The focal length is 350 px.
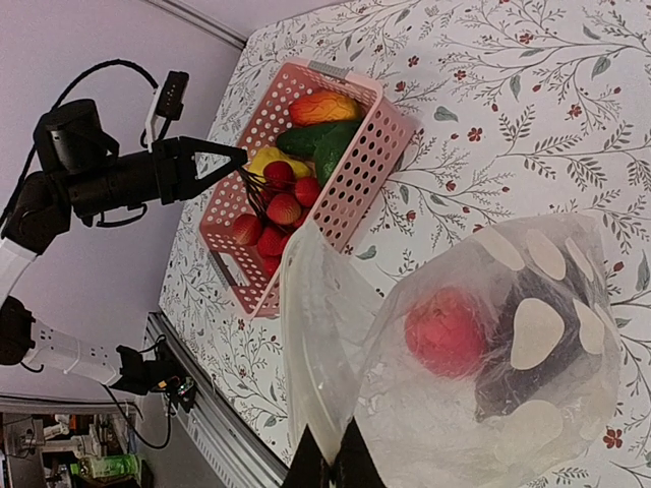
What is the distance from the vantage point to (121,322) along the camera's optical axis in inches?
29.83

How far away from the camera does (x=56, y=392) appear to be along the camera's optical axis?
64.8cm

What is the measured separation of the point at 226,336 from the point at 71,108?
41.7 cm

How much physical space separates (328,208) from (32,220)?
31.5 centimetres

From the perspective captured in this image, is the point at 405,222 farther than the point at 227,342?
No

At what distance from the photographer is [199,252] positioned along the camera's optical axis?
25.93 inches

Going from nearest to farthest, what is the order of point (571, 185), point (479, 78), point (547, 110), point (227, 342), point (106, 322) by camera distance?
point (571, 185) < point (547, 110) < point (479, 78) < point (227, 342) < point (106, 322)

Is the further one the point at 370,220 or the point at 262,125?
the point at 262,125

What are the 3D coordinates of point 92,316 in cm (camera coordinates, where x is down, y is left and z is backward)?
(18.1, 57.3, -69.9)

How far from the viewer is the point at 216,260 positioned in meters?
0.453

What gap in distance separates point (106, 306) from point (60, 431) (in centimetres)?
85.9

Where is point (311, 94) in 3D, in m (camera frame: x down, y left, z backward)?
(-0.202, 0.021, -0.444)

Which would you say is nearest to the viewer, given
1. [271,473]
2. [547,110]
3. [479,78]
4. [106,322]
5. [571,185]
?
[571,185]

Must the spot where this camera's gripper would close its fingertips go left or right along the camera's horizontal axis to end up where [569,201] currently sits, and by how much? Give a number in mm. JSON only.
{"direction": "right", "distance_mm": 209}

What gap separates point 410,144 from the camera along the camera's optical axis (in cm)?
37.4

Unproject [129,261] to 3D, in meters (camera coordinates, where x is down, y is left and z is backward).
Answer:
(0.047, 0.474, -0.741)

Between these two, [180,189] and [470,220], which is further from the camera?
[180,189]

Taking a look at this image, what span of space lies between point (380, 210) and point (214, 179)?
0.188 meters

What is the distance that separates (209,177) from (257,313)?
0.160 metres

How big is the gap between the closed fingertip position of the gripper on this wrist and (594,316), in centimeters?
22.5

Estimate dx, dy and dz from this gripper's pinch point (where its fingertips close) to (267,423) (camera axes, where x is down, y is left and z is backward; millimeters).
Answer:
(209, 88, -356)

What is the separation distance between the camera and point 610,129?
0.226 metres

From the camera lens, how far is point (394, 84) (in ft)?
1.320

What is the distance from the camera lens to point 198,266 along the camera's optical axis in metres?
0.653

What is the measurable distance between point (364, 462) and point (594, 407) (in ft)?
0.768

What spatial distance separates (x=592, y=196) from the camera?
235 mm

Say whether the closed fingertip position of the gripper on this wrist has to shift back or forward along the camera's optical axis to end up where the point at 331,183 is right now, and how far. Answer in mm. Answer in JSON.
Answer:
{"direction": "forward", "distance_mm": 235}
